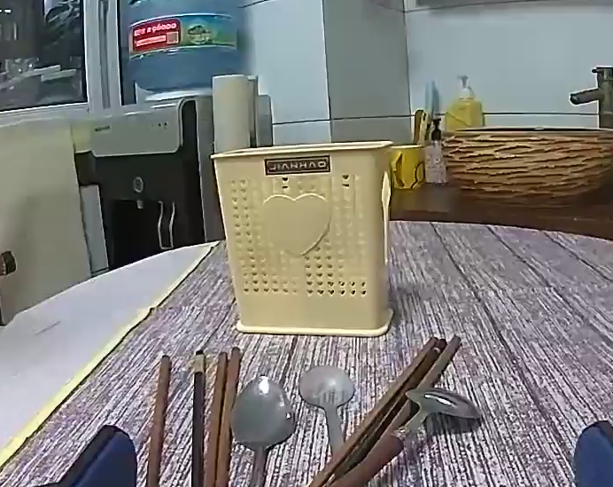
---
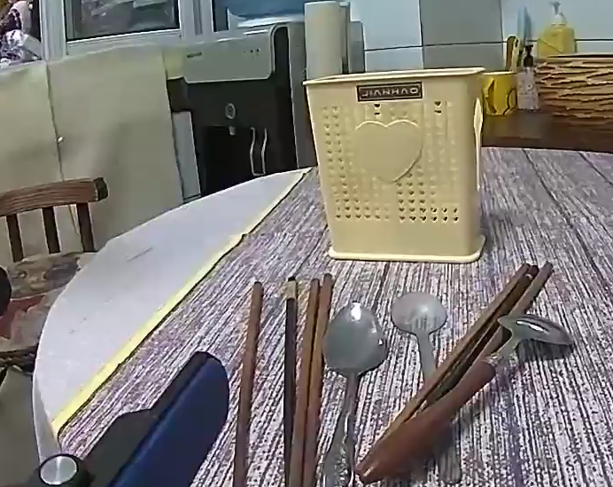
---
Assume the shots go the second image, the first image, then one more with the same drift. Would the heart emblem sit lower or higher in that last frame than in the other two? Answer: Lower.
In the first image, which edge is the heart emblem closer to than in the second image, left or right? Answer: Left.
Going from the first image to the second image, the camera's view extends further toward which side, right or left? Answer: Left.
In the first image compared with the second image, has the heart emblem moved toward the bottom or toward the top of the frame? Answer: Toward the bottom.
